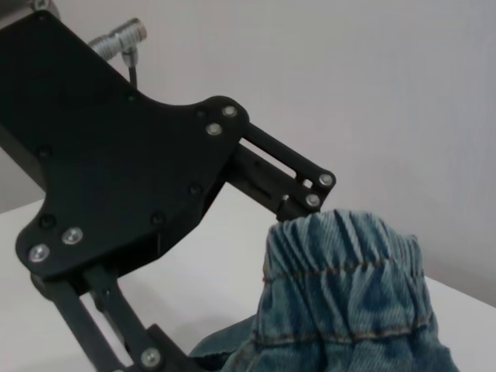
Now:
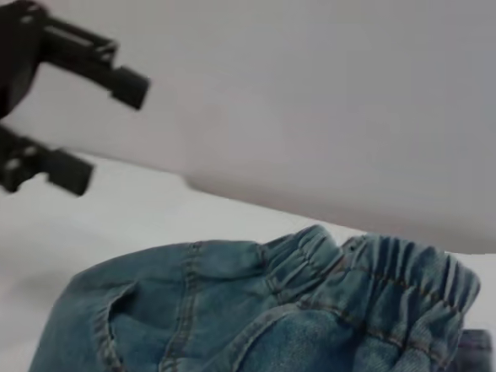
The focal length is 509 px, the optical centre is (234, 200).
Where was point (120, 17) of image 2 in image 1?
[277, 54]
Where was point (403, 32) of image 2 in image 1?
out of view
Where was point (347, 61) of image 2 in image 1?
out of view
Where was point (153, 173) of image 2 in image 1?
hidden
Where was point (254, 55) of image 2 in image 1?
[418, 112]
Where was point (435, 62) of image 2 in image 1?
out of view
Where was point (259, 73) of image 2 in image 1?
[420, 131]
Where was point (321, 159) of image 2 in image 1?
[480, 232]
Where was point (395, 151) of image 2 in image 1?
out of view
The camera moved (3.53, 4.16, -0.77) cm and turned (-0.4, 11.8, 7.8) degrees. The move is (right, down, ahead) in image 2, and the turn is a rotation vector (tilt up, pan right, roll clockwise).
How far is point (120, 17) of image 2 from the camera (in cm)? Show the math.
Match in image 1: (277, 54)
Lens distortion: small
With the camera's turn undone = (277, 54) rotated by (0.4, -11.8, -7.8) degrees = (151, 52)
Disparity in y = 52 - 17 = 35 px
Pixels from centre = 52 - 200 = -148 px
Depth = (focal length · move down - pixels from centre · move ahead) / disparity = (509 · 4.16 - (-148) · (-0.77)) / 35 = (2117.44 - 113.96) / 35 = 2003.48 / 35 = 57.2 cm
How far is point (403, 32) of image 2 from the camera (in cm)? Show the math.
Match in image 1: out of view, so can't triangulate
Estimated depth ≈ 38.8 cm
